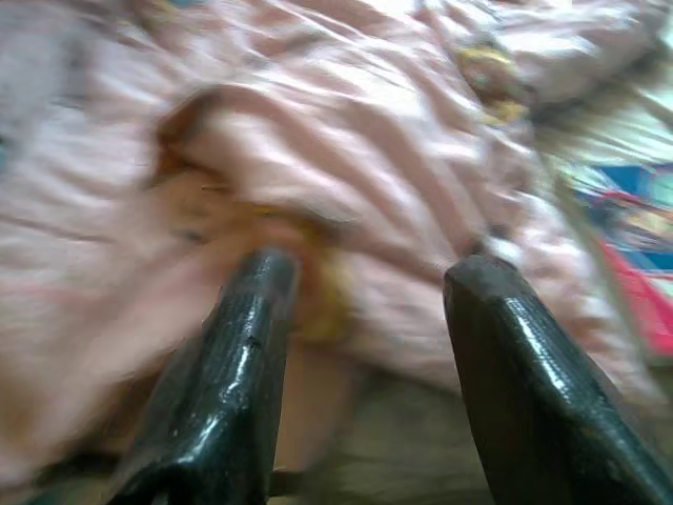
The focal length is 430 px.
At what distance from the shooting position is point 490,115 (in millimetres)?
289

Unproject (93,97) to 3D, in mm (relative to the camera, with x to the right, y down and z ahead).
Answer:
(-213, -134, 364)

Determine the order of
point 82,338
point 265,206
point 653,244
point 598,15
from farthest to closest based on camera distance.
point 598,15 → point 653,244 → point 82,338 → point 265,206

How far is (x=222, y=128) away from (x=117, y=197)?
10.9 cm

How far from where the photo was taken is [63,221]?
0.860ft

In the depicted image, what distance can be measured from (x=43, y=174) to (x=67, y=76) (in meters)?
0.16

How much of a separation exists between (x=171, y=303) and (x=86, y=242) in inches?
4.05

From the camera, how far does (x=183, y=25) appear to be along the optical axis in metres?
0.46

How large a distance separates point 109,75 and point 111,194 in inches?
6.96

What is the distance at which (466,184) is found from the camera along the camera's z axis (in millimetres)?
250

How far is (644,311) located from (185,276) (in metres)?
0.25

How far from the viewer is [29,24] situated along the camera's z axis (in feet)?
1.38

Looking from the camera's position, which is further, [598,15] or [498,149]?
[598,15]

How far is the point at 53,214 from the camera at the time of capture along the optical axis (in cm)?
26.6

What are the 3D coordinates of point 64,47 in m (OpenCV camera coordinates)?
(-0.273, -0.203, 0.419)

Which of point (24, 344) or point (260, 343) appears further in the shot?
point (24, 344)

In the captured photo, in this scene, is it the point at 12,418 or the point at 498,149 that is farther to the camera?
the point at 498,149

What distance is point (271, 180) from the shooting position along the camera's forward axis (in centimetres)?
18.5

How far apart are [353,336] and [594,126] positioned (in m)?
0.33

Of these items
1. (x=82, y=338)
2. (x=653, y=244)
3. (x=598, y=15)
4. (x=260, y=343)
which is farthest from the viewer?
(x=598, y=15)

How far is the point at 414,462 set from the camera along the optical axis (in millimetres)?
234

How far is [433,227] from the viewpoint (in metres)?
0.22

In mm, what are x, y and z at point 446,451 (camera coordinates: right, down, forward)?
(59, 110, 231)
